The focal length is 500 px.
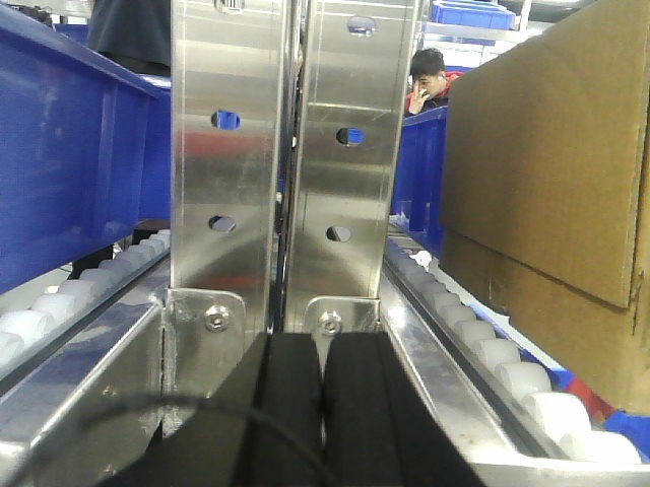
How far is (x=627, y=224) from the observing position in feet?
0.741

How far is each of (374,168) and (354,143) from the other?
0.61 inches

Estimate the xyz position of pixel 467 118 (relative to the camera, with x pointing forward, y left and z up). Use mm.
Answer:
(460, -141, 94)

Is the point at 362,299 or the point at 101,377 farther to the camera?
the point at 362,299

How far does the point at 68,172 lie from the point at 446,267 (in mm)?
360

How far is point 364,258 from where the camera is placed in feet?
0.828

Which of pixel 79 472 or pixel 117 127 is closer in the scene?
pixel 79 472

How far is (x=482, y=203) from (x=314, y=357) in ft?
1.165

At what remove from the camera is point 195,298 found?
241 mm

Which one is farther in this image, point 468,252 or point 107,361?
point 468,252

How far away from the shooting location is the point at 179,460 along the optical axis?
0.207 ft

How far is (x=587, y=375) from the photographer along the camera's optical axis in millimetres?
266

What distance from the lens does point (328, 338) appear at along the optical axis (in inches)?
10.24

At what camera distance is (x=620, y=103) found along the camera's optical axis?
236 mm

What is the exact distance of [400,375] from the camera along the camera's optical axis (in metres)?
0.086

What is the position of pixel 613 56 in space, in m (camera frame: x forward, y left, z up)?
(0.242, -0.144, 0.079)

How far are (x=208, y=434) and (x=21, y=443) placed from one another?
0.207 feet

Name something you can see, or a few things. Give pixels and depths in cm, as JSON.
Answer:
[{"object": "carton", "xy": [548, 194], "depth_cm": 30.7}]
